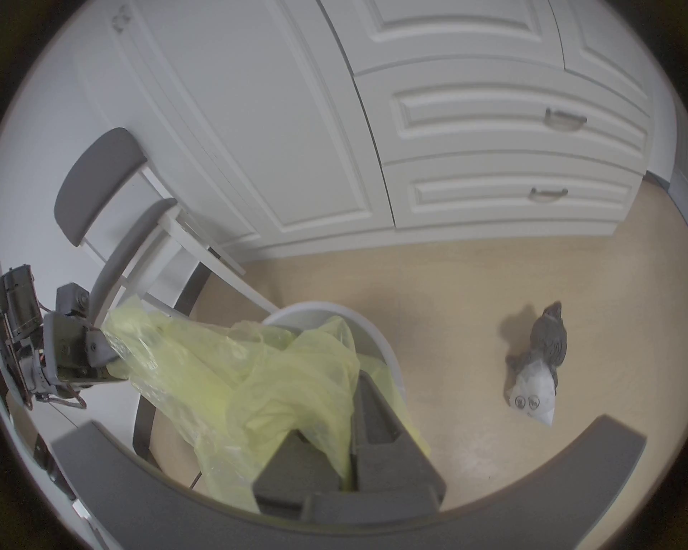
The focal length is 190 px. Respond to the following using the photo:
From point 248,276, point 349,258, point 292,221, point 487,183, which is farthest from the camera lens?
point 248,276

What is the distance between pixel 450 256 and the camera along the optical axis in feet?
1.52

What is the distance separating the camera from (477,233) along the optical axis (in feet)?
1.44

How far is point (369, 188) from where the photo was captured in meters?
0.40

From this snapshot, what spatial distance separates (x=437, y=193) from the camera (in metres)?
0.37

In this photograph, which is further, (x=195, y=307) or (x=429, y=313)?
(x=195, y=307)

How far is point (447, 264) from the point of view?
456mm

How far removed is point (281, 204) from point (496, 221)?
590 millimetres

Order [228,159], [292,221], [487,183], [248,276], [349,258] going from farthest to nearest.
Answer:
[248,276] → [349,258] → [292,221] → [228,159] → [487,183]

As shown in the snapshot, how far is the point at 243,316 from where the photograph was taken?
2.031ft

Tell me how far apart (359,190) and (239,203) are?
37.1 cm

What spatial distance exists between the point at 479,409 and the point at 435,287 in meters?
0.29

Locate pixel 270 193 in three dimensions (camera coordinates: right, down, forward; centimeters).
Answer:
(-19.8, -22.5, 45.9)

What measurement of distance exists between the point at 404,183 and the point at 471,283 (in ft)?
0.94

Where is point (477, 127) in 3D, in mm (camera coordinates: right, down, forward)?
(242, -268, 230)

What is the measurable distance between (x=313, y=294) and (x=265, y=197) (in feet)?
1.04

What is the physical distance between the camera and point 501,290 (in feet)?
1.17

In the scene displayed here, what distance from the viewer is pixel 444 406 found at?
0.28 m

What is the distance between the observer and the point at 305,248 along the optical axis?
650 millimetres

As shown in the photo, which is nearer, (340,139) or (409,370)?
(340,139)

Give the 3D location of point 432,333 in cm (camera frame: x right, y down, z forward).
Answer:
(19.6, 12.6, 37.4)

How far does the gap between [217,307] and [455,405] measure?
2.940ft

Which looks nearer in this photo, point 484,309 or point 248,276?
point 484,309
